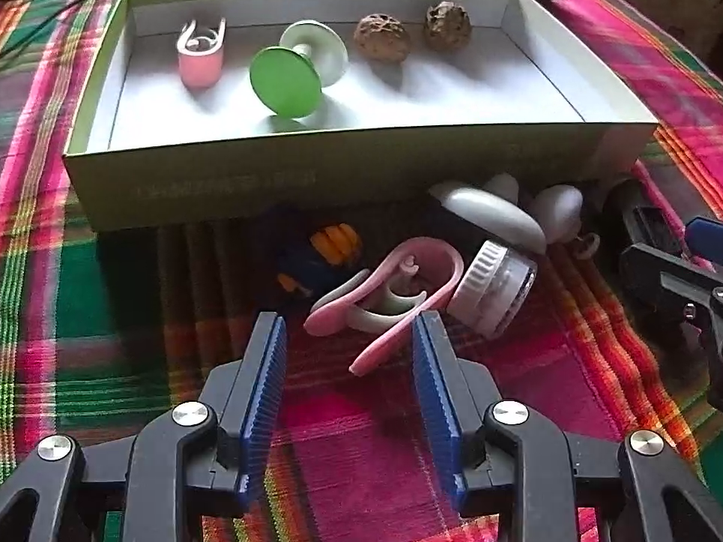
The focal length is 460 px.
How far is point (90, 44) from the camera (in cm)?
22.8
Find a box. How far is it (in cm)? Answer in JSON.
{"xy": [348, 185], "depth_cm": 15.7}
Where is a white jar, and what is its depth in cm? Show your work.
Pixel: (494, 286)
Endpoints: (470, 330), (515, 251)
Apparent size = sqrt((515 - 470)**2 + (330 - 251)**2) = 91 px
Actual size ~ 2.7 cm
Depth = focal length * actual size / apparent size = 460 * 2.7 / 91 = 13.6 cm
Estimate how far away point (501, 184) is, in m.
0.153
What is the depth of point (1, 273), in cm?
13.0
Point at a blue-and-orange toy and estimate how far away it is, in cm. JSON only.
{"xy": [318, 253], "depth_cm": 13.3}
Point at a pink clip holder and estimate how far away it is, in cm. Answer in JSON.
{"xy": [200, 54], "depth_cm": 19.4}
